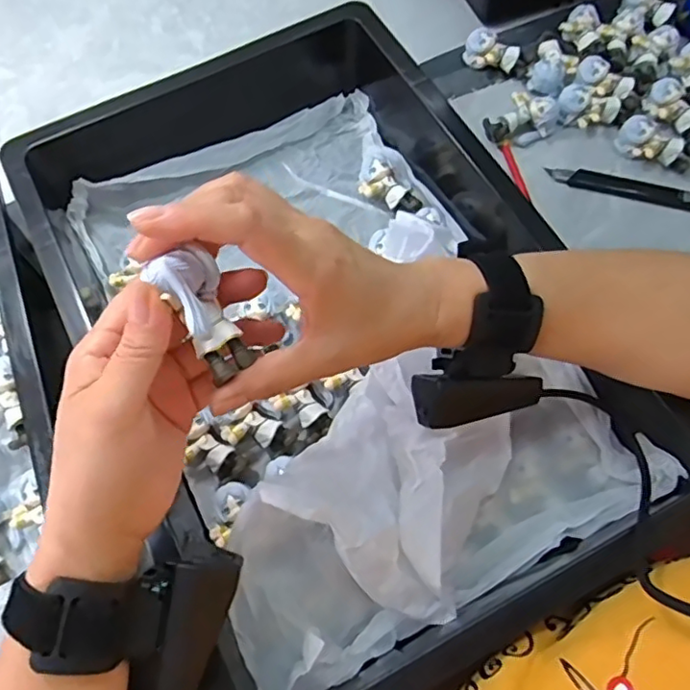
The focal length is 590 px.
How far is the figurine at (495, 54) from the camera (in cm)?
54.8
